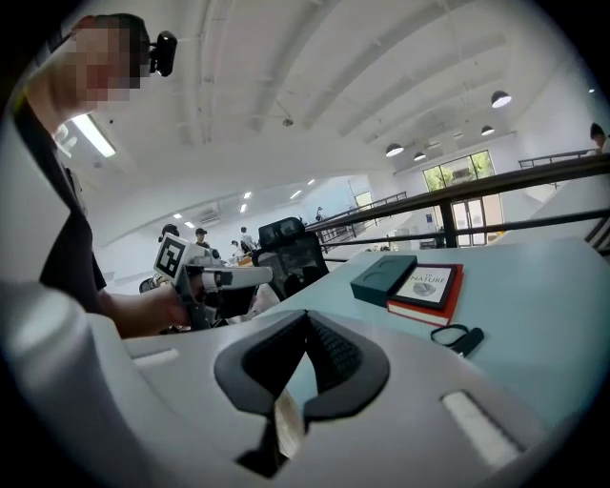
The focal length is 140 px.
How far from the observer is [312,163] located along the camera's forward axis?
12.027 ft

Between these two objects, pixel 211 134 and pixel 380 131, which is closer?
pixel 211 134

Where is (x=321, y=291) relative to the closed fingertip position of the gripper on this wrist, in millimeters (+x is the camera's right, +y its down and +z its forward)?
(70, 180, 536)

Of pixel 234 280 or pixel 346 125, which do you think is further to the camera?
pixel 346 125

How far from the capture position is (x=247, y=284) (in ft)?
0.67

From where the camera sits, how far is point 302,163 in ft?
11.57

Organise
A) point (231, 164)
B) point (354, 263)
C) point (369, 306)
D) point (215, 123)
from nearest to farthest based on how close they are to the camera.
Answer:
point (369, 306) → point (354, 263) → point (215, 123) → point (231, 164)

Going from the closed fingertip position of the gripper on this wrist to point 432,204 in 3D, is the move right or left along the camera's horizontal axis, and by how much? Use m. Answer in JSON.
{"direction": "right", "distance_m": 0.657}

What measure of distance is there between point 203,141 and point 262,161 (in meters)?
1.36

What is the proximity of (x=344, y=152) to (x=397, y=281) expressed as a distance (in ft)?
16.05

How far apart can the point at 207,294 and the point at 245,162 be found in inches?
135.42

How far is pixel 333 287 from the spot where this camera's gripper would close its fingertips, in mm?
569

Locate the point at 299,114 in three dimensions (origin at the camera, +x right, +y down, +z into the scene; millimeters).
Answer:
(-205, -3111, 2882)

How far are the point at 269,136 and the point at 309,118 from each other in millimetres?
1164

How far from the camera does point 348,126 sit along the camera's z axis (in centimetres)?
365.3

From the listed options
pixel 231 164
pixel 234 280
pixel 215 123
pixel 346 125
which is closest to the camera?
pixel 234 280

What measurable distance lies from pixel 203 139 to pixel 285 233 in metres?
3.00

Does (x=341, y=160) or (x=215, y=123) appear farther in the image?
(x=341, y=160)

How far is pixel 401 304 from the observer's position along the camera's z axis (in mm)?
324

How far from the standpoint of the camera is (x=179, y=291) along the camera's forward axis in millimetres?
172

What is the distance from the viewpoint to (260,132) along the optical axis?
2893 mm

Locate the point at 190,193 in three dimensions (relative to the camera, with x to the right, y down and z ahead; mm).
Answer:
(-2361, -957, 2333)

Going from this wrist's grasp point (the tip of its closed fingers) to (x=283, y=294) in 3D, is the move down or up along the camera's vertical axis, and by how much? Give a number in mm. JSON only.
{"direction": "down", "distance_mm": 303}

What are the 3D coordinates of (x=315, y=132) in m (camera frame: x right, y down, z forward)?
(0.202, -3.127, 3.602)

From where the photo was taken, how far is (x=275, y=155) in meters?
3.17

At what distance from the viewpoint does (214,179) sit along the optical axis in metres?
2.56

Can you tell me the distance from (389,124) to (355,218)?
4.95 m
